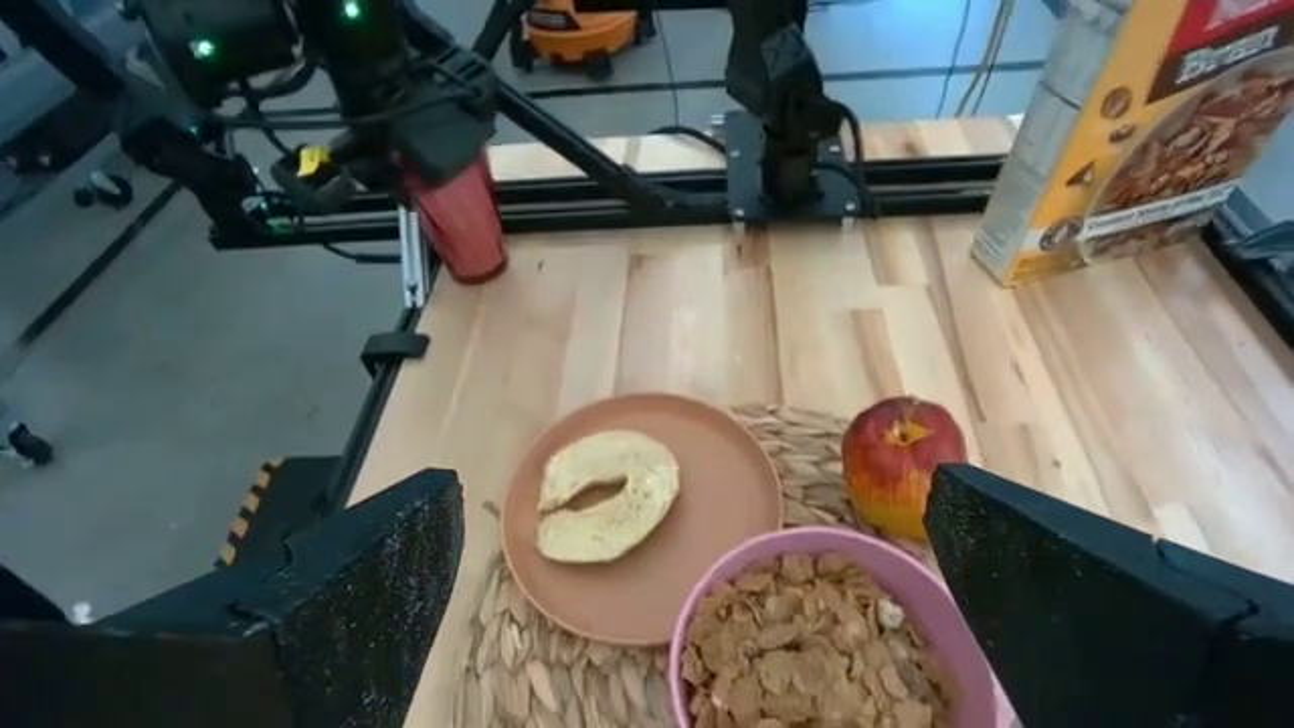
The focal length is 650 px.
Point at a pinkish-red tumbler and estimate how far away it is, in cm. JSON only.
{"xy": [464, 219], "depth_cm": 59.7}
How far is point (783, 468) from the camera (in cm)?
47.1
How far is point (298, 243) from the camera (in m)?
0.736
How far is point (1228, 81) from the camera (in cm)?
46.0
